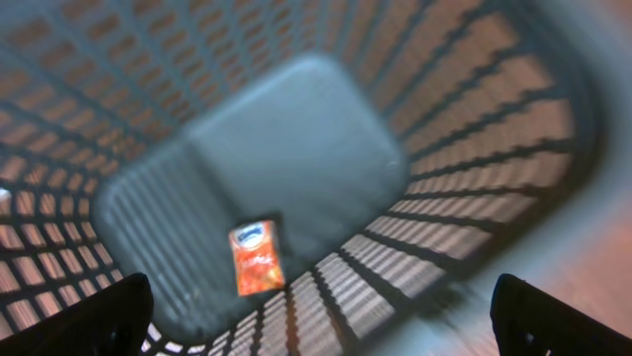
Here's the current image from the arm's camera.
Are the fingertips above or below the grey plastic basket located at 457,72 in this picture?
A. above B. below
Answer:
B.
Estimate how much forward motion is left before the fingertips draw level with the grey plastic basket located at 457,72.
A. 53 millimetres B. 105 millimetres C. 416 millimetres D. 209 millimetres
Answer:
D.
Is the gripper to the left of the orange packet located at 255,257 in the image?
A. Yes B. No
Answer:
B.
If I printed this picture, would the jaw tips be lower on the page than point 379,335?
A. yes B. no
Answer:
B.
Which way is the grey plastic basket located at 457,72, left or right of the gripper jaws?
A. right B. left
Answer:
A.
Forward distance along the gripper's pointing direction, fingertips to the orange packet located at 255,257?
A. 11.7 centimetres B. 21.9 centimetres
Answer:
B.
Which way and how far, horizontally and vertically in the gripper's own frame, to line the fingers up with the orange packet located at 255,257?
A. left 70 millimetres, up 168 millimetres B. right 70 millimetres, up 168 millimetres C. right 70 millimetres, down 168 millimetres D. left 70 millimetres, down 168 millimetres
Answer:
D.
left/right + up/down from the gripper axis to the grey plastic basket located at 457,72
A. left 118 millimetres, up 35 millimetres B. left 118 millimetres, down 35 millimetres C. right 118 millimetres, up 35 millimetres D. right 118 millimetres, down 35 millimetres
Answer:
C.
